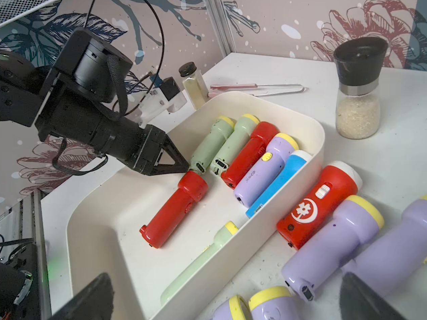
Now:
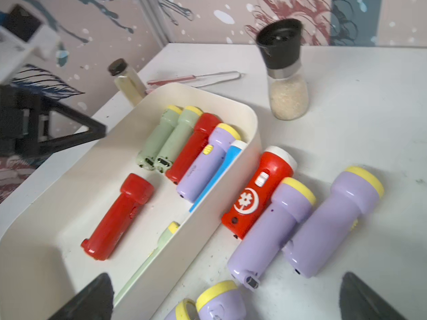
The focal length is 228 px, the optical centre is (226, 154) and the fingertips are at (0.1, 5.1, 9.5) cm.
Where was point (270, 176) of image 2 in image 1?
[332, 189]
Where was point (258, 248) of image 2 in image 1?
[317, 261]
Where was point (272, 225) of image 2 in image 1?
[333, 240]
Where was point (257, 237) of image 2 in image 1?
[316, 249]
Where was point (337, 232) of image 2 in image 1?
[409, 262]
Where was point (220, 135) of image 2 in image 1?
[280, 144]
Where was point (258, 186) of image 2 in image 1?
[318, 198]
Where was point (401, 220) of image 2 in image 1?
out of view
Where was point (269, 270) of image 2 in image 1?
[326, 286]
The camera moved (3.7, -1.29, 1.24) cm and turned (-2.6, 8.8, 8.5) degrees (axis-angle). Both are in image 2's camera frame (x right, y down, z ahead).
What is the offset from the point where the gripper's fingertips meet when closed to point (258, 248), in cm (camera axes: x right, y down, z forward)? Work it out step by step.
Same point in image 1: (317, 261)
Lens distortion: small
With the camera's turn undone = (317, 261) rotated by (2.6, -8.8, -8.5) degrees = (290, 233)
Parallax in x = 290 - 258 = 32 px
Pixels from centre = 290 - 226 = 64 px
Depth = (focal length * move right - pixels from centre * move ahead) / parallax = (228 * 3.7 - 64 * 1.24) / 32 = (843.6 - 79.36) / 32 = 764.24 / 32 = 23.9 cm
Right of the camera ~ 3.4 cm
Down from the camera ~ 9.2 cm
Offset = (right, down, depth) - fingertips = (3.4, 9.2, 23.9) - (0.1, 5.1, 9.5) = (3.3, 4.1, 14.4) cm
If I closed now, would that point be between the fingertips? no
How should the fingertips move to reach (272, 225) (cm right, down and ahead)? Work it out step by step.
Same point in image 1: (333, 240)
Lens distortion: small
With the camera's turn undone = (333, 240) rotated by (2.6, -8.8, -8.5) degrees = (302, 211)
Parallax in x = 302 - 272 = 30 px
Pixels from centre = 302 - 226 = 76 px
Depth = (focal length * move right - pixels from centre * move ahead) / parallax = (228 * 3.7 - 76 * 1.24) / 30 = (843.6 - 94.24) / 30 = 749.36 / 30 = 25.0 cm
Right of the camera ~ 5.1 cm
Down from the camera ~ 7.2 cm
Offset = (right, down, depth) - fingertips = (5.1, 7.2, 25.0) - (0.1, 5.1, 9.5) = (5.0, 2.1, 15.5) cm
If I closed now, would that point be between the fingertips? no
